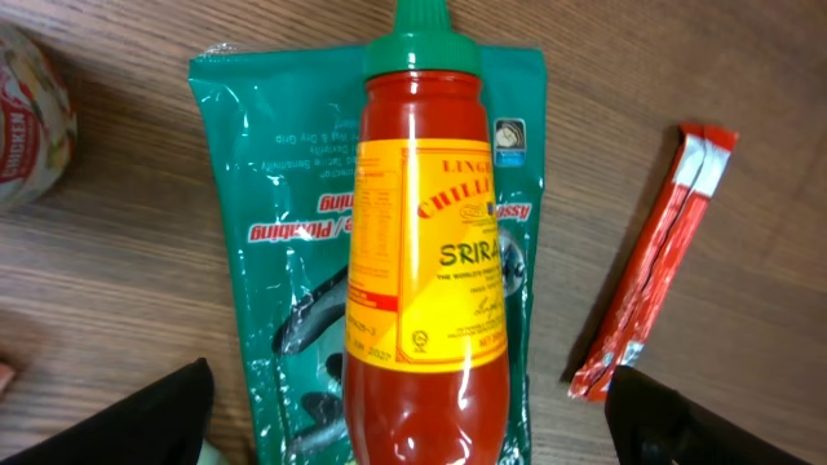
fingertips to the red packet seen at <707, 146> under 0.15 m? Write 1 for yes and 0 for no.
0
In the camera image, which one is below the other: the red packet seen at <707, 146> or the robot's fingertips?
The robot's fingertips.
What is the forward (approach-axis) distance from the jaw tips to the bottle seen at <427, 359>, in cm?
2.9 cm.
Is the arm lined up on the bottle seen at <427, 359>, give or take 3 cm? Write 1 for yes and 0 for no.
1
